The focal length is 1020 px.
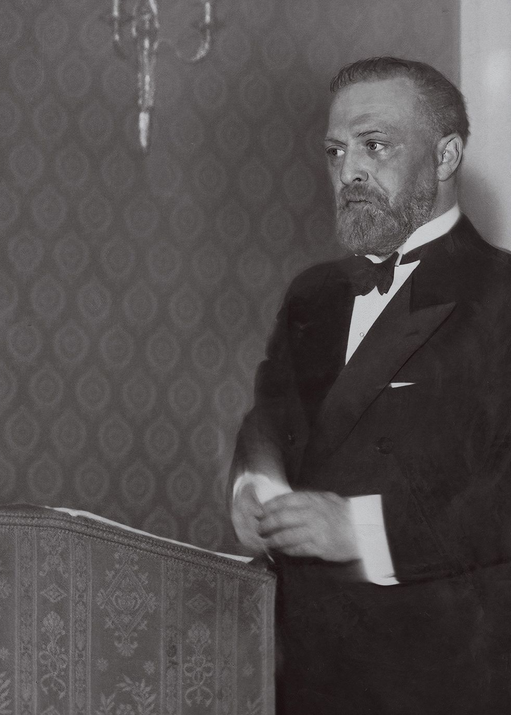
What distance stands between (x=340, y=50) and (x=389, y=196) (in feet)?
1.72

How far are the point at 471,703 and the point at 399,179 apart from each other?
1523 millimetres

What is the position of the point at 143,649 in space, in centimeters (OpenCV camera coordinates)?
(-32, 83, 288)

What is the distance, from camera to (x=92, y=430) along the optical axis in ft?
9.81

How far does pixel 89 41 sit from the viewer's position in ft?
10.2

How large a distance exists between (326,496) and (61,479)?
772 millimetres

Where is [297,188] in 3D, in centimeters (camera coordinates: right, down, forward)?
(13, -52, 312)

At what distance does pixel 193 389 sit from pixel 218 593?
0.60 m

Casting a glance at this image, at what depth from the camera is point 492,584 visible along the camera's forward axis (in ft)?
9.55

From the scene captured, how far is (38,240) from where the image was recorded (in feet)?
9.97

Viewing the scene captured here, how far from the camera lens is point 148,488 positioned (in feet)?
9.75

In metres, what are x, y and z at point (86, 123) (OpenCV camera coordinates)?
(-0.52, -0.71, 3.10)

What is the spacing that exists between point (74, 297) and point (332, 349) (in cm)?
79

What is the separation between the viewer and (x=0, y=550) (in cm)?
285

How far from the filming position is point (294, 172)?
123 inches

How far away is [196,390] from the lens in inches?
119

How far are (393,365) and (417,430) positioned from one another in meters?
0.20

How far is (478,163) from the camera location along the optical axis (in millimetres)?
3075
